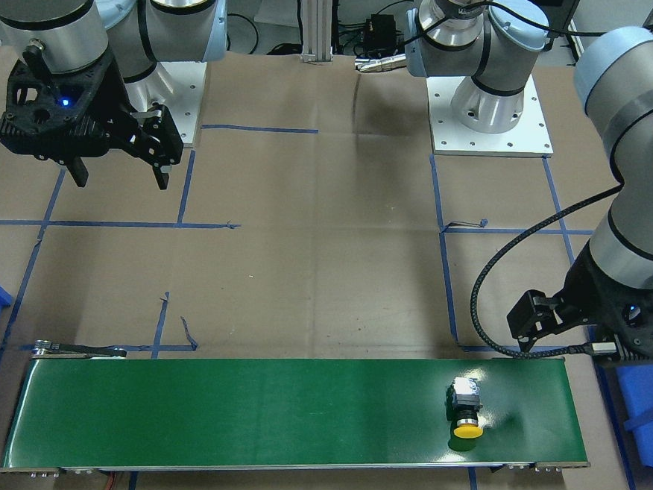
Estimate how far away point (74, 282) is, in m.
0.898
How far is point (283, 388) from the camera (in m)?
0.749
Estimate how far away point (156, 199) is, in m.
0.990
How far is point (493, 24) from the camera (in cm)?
92.9
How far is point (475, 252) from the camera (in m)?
0.960
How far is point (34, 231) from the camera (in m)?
0.943
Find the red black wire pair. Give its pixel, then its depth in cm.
(112, 477), 73.5 cm
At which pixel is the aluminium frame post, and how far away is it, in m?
(316, 13), 1.087 m
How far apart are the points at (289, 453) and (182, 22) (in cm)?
73.4
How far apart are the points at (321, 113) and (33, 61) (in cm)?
73.5
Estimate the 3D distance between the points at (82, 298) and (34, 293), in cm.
8.1
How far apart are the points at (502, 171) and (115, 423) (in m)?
0.828
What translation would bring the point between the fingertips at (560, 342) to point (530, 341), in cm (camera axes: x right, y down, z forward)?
-4.8, -0.7, -3.6
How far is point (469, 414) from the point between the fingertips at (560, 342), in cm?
18.4
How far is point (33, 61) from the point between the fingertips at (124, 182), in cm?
18.6
